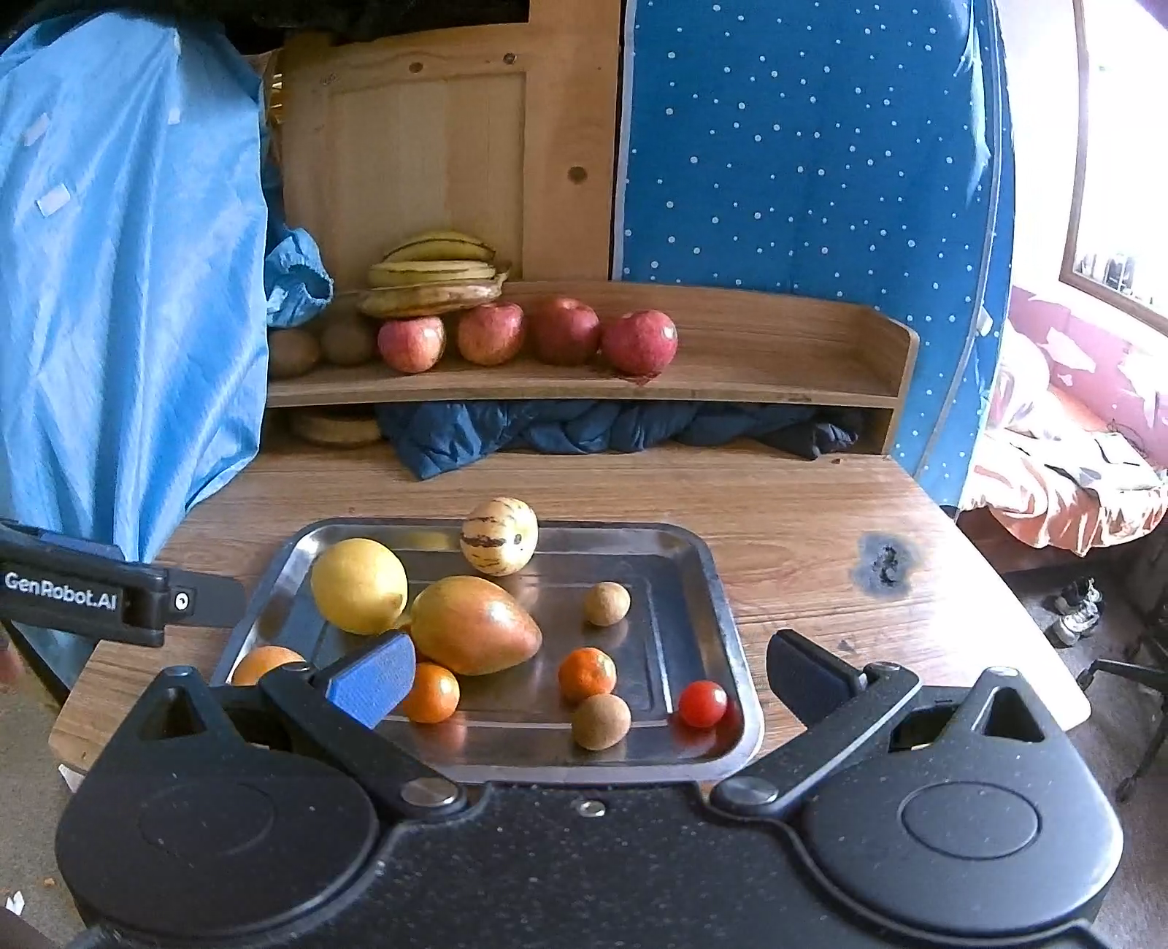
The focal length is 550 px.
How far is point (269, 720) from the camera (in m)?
0.074
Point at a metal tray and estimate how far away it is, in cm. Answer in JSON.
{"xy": [712, 587], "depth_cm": 33.1}
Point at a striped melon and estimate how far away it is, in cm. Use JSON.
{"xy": [501, 535], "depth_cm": 32.7}
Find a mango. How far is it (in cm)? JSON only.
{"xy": [475, 625], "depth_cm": 25.8}
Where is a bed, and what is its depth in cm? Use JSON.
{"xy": [1059, 468], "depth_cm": 111.6}
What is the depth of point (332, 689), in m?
0.084
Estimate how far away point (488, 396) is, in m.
0.457
